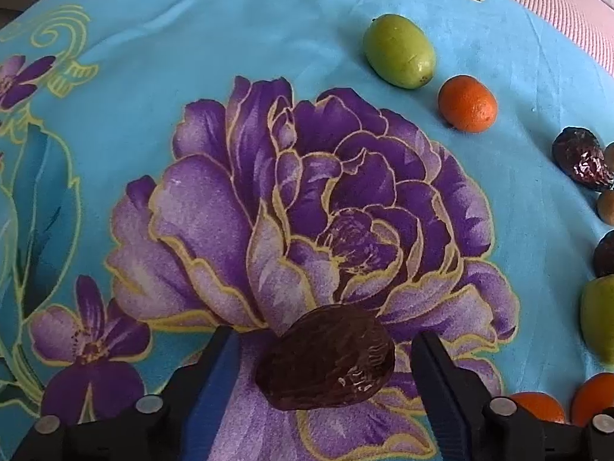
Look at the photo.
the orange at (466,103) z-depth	175 mm.
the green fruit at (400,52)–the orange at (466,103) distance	45 mm.
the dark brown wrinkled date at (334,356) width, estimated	43 mm.
